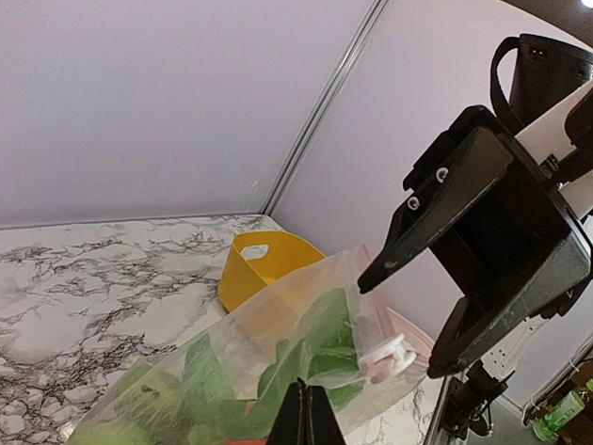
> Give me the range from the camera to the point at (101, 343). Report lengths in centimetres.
34.2
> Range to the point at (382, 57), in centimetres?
82.7
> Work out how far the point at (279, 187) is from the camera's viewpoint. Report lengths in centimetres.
101.7
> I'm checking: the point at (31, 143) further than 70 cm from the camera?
No.
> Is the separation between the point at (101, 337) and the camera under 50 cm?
Yes.
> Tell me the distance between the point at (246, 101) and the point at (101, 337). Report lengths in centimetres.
58.5
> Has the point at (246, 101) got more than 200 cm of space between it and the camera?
No.
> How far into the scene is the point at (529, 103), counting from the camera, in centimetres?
14.7
